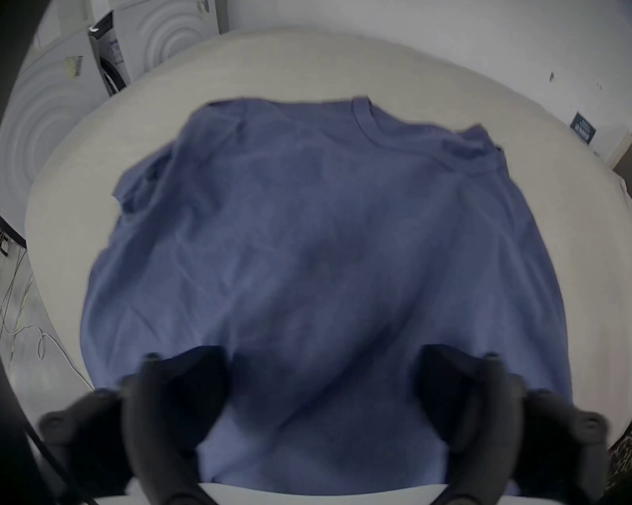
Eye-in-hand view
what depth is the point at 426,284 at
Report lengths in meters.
0.150 m
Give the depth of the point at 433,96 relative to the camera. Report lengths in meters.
0.273 m
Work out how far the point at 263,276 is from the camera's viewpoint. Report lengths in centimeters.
14.9 cm
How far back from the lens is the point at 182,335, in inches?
5.5 in
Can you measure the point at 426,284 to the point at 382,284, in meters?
0.036 m
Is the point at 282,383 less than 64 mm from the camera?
no
